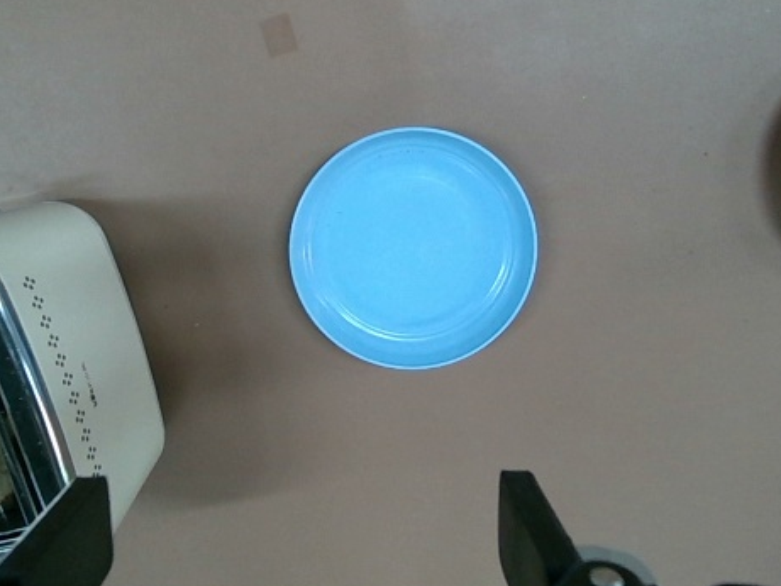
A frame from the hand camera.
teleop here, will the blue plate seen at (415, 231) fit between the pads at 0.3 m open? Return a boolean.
true
